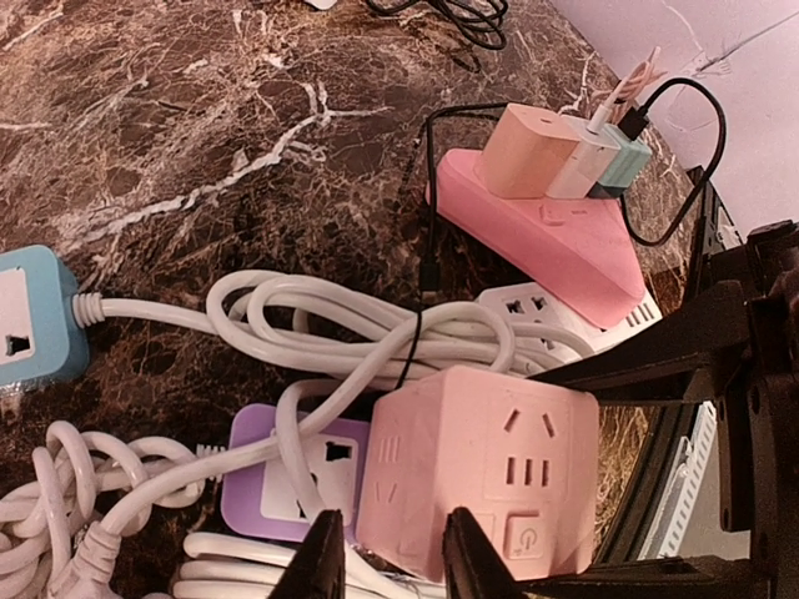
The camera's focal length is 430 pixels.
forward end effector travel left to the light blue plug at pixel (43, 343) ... 0.037 m.
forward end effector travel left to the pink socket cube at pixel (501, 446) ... 0.020 m.
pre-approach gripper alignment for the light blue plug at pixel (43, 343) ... Left by 0.125 m and up by 0.026 m.
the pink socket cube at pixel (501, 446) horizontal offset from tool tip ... Right by 0.027 m.
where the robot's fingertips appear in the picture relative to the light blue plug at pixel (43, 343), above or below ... Below.
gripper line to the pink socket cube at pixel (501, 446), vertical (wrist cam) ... Up by 0.008 m.
